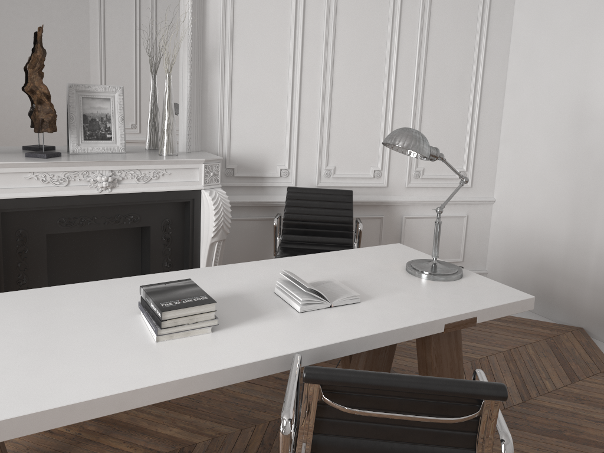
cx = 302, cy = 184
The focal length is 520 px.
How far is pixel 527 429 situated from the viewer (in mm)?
2565

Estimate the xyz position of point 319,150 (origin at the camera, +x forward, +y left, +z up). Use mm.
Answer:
(3980, -133, 255)

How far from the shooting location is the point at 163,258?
3449mm

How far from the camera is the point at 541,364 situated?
323cm

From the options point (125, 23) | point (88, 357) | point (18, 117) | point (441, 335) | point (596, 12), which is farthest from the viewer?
point (596, 12)

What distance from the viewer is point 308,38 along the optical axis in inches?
151

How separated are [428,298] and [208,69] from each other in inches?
90.8

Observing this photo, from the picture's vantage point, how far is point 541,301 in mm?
4089

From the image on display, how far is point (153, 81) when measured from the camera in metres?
3.48

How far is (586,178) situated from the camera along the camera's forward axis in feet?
12.3

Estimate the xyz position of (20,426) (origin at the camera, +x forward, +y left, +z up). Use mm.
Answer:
(1287, 694, -597)

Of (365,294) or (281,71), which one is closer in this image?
(365,294)

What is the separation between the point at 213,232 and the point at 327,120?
1260mm

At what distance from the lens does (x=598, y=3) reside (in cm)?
362

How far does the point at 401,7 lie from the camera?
3966 millimetres

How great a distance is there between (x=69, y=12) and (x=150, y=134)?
0.88 metres

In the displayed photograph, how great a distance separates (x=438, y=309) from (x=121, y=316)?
1.21m

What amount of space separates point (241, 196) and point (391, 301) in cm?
197

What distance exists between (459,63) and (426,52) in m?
0.30

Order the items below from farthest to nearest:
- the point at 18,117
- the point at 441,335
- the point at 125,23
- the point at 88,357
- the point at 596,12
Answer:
the point at 596,12
the point at 125,23
the point at 18,117
the point at 441,335
the point at 88,357

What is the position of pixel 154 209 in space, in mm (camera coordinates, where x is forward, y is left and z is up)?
(3364, 953, -161)

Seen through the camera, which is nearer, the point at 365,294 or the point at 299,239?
the point at 365,294

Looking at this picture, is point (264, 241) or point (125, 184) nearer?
point (125, 184)
